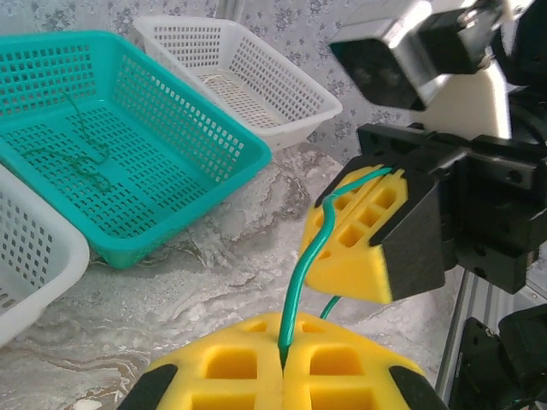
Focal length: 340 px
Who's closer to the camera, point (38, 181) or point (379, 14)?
point (379, 14)
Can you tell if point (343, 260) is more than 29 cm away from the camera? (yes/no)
no
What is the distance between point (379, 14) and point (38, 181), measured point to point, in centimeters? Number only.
31.3
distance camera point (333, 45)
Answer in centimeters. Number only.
14.4
